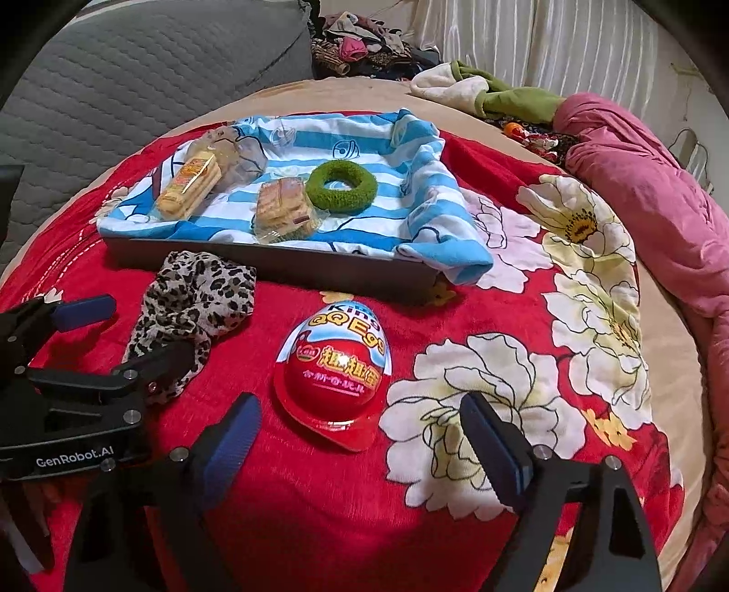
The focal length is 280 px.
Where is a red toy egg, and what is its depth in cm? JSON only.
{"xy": [337, 373], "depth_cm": 11.0}
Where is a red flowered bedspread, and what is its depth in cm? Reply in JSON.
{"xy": [455, 523], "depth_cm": 9.5}
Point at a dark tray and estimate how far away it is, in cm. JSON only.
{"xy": [273, 266], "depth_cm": 17.2}
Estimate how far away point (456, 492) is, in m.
0.105
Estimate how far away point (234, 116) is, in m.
0.505
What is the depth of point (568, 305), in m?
0.169
